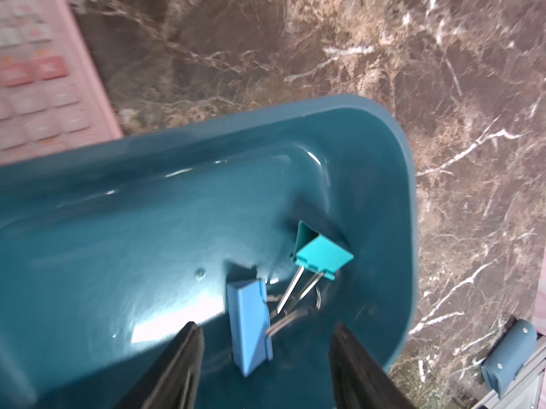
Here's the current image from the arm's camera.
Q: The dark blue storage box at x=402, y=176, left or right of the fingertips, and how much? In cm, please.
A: Right: 7 cm.
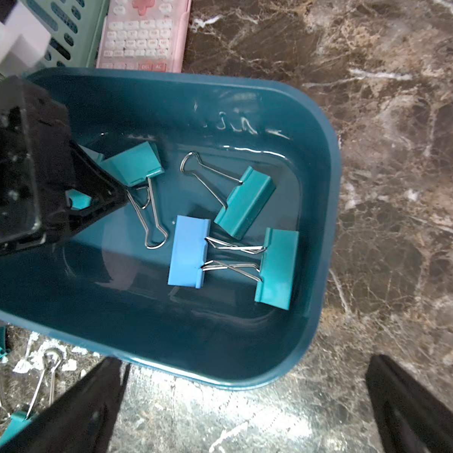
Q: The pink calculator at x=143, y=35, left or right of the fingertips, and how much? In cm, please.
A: Left: 9 cm.
